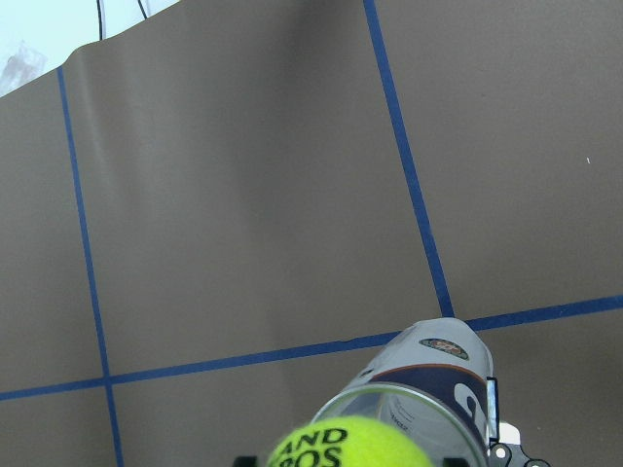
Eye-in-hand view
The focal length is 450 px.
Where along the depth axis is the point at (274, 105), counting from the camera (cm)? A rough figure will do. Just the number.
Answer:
46
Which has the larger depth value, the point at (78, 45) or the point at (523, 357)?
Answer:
point at (78, 45)
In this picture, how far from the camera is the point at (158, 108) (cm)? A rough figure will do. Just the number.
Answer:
51
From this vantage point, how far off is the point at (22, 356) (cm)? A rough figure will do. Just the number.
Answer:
59
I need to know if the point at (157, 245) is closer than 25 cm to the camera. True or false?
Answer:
False
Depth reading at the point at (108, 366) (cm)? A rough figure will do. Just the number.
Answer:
53
